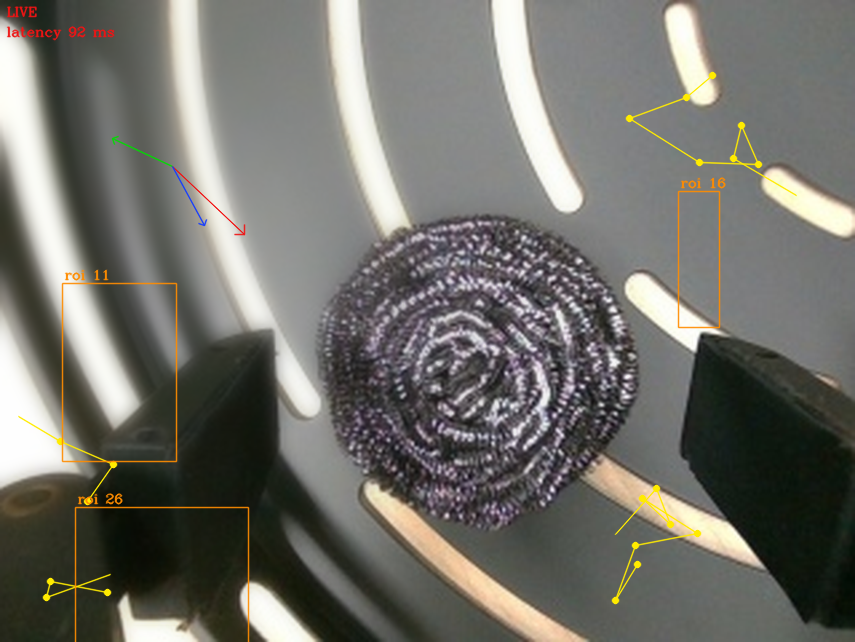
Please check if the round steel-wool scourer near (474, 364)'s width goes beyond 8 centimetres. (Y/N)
N

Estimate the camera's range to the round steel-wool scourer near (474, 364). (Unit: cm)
10.9 centimetres

